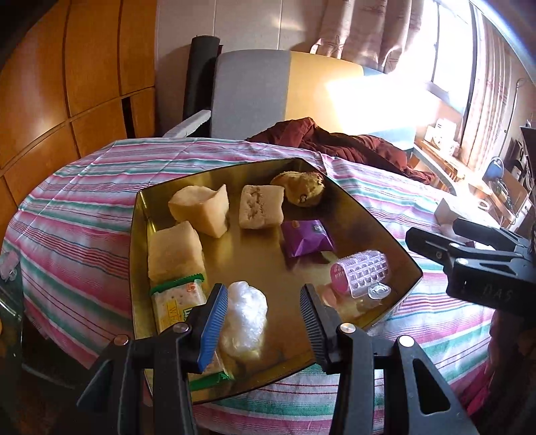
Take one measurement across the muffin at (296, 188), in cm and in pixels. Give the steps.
Physical size ~ 5.3 cm
Edges: (296, 206), (297, 171)
Size in pixels = sqrt((297 - 296)**2 + (206 - 171)**2) = 35 px
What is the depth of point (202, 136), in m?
0.99
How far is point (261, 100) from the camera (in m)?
0.86
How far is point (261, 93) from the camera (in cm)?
83.9
